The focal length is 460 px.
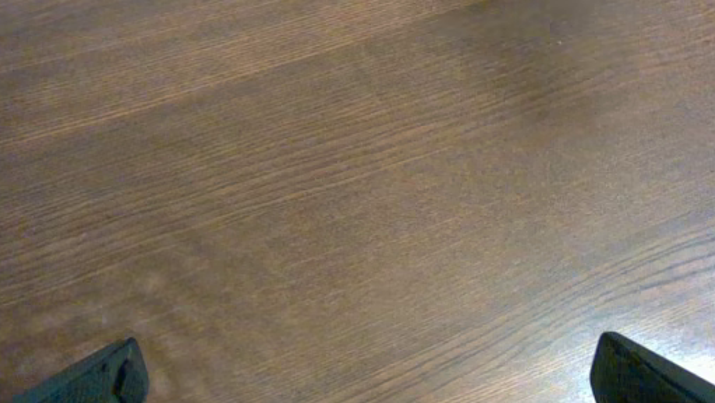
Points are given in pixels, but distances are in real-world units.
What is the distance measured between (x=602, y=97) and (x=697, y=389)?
35.3 cm

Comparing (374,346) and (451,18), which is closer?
(374,346)

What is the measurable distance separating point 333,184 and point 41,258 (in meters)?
0.222

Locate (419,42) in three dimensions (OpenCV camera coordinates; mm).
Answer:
(50, -128, 365)

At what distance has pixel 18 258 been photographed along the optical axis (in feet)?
1.111

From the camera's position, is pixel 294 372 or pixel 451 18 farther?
pixel 451 18

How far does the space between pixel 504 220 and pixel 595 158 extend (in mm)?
92

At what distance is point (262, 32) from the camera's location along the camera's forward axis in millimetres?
361

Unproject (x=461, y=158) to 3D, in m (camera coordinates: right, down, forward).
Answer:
(0.082, -0.034, 0.357)

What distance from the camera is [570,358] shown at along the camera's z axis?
343 millimetres

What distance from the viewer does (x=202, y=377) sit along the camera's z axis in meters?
0.334

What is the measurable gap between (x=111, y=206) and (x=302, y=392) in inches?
7.83

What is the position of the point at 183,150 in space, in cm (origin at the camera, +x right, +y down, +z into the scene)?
(-13.2, -3.9, 35.1)

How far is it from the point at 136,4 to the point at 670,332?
1.621 ft

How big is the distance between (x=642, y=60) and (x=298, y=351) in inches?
14.42

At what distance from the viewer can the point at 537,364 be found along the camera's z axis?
1.123 ft

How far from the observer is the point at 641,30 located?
1.225ft

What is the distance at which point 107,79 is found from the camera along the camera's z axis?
354mm

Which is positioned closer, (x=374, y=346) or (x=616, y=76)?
(x=374, y=346)

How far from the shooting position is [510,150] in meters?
0.359

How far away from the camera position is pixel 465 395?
33.8cm
